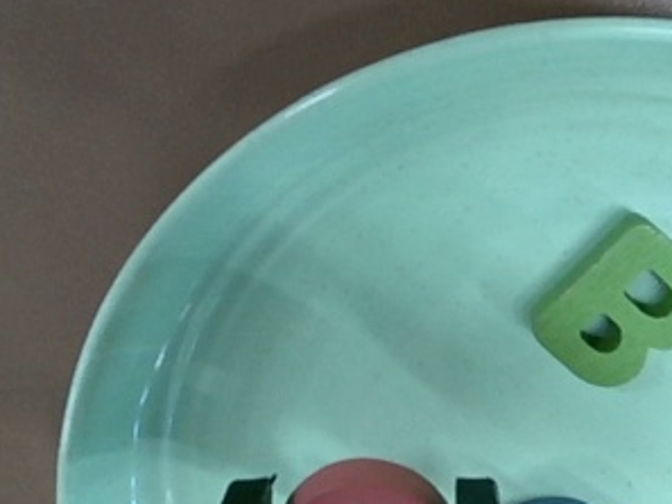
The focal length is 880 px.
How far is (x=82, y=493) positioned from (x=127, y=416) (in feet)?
0.053

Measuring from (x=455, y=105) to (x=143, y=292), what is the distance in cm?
6.5

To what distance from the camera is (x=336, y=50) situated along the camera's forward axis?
0.163 metres

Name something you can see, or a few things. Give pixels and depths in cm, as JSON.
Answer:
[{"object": "pale green plate", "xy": [372, 229], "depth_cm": 16.8}]

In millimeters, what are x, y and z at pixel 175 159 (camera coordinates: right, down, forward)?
(-31, -18, 174)

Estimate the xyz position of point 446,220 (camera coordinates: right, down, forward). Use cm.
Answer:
(2.1, -0.6, 16.6)

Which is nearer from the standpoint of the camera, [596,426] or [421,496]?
[421,496]

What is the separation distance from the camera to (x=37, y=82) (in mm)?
173

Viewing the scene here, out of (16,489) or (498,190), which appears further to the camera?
(16,489)

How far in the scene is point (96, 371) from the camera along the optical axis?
16.4 cm

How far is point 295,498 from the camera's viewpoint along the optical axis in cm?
15.6

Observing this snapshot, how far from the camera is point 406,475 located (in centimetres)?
15.7

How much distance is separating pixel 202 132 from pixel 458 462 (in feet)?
0.279

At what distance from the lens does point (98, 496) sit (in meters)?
0.175

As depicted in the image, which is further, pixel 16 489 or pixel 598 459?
pixel 16 489

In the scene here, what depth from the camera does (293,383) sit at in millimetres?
181

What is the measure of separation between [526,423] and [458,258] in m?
0.038

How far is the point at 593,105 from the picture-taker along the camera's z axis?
152 mm
